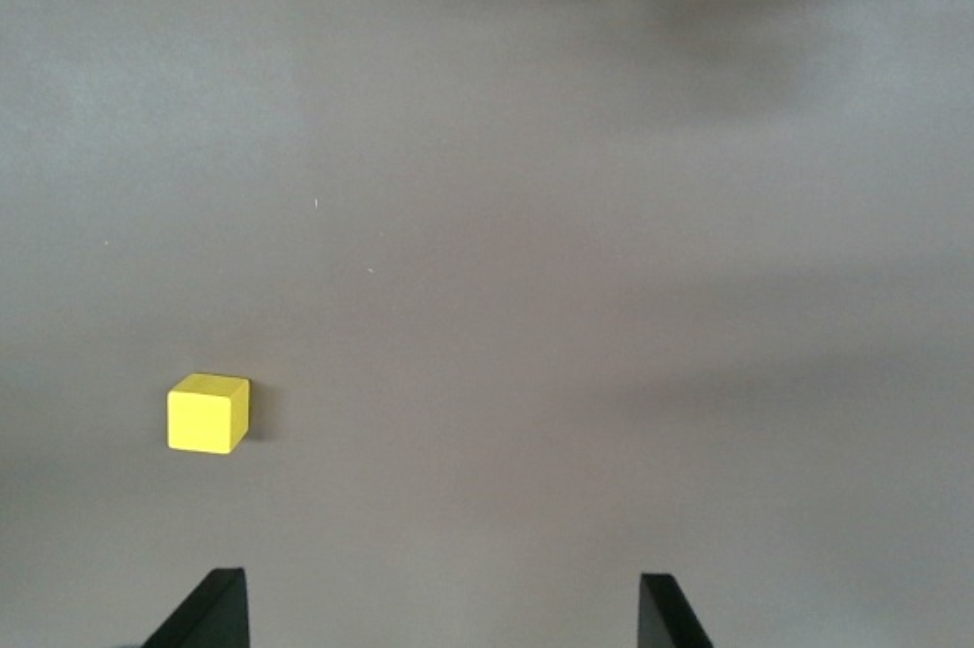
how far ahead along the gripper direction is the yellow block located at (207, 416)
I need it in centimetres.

Approximately 36 centimetres

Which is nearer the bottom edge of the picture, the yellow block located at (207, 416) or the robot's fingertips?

The robot's fingertips

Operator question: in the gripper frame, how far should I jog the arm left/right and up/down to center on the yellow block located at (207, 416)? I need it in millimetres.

Left: 211 millimetres, down: 36 millimetres

